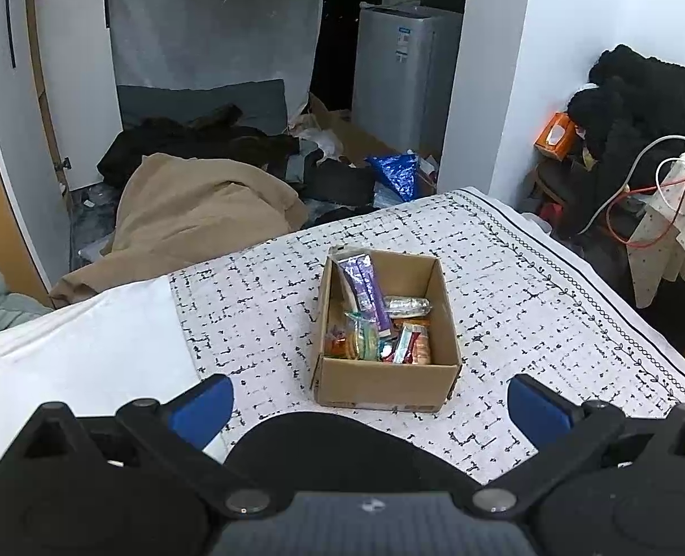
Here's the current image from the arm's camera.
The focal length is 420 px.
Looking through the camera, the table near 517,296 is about 0.67 metres away.
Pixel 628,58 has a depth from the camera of 0.97 metres.
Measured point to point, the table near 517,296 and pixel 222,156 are 1.35 metres apart.
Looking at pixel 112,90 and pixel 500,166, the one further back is pixel 112,90.
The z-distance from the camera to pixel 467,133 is 1.26 metres.
